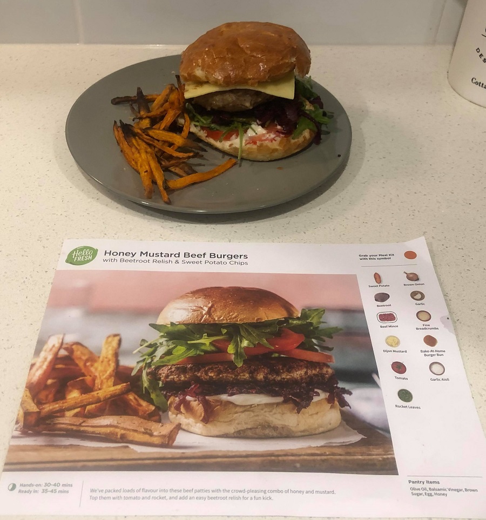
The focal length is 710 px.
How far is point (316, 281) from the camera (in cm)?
56.5
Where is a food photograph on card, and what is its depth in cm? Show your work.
Pixel: (203, 375)
Endpoints: (31, 375), (379, 380)
Span in the image = √((379 − 31)² + (380 − 375)²) = 348 px
Physical span ≈ 24.7 cm
Distance from the camera = focal length × physical span ÷ span in the image = 710 × 24.7 ÷ 348 = 50.4 cm
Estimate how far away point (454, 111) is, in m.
0.770
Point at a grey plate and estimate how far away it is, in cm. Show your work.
Pixel: (217, 189)
Endpoints: (66, 125), (340, 172)
Span in the image = √((340 − 66)² + (172 − 125)²) = 278 px
Physical span ≈ 25.2 cm
Distance from the camera = focal length × physical span ÷ span in the image = 710 × 25.2 ÷ 278 = 64.4 cm
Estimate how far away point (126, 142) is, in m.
0.640
